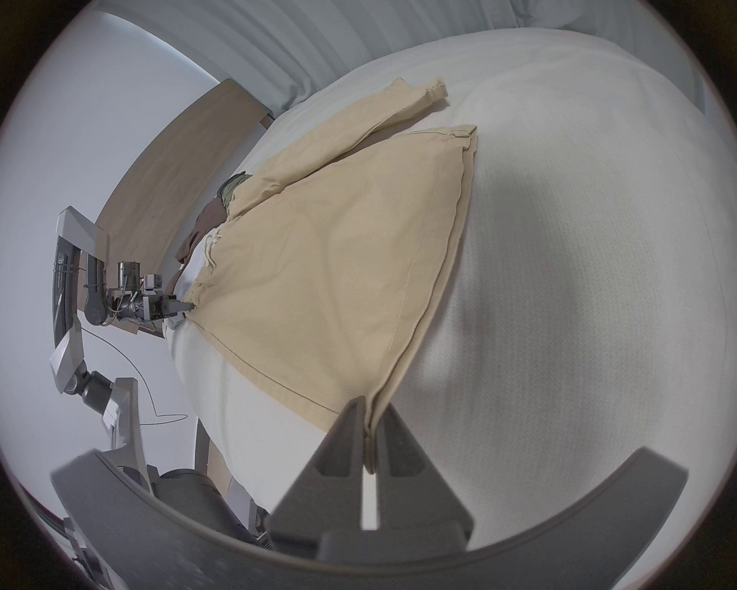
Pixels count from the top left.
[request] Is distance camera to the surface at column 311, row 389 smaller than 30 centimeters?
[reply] Yes
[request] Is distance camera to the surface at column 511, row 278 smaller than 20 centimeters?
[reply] Yes
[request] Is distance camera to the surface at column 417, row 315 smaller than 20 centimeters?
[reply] Yes
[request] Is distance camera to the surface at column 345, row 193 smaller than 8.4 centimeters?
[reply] No
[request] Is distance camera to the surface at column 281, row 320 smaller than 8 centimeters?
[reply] No
